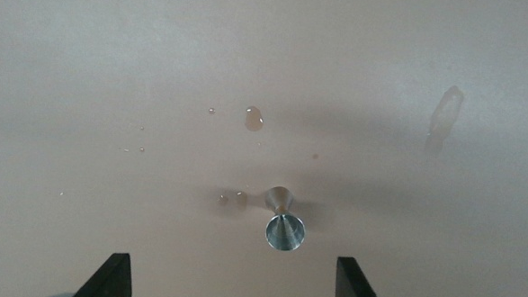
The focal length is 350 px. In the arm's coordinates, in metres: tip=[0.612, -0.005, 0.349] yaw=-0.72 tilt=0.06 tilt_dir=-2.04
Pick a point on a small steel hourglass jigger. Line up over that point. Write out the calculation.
Small steel hourglass jigger: at (285, 228)
Going straight down, the gripper lands at: (245, 149)
Offset right in the picture ≈ 0.050 m
Offset up in the picture ≈ -0.084 m
Picture right, in the arm's axes = (cos(yaw), sin(yaw)) = (cos(-0.72), sin(-0.72)) = (0.752, -0.659)
Picture up, in the arm's axes = (-sin(yaw), cos(yaw)) = (0.659, 0.752)
Move = offset right · picture right + offset up · picture up = 0.050 · (0.752, -0.659) + (-0.084) · (0.659, 0.752) = (-0.018, -0.096) m
New position = tip + move = (0.612, -0.005) + (-0.018, -0.096) = (0.594, -0.101) m
Length of the move = √((-0.018)² + (-0.096)²) = 0.098 m
Lined up before the move (within 0.02 m)? 0.098 ≥ 0.02, so no
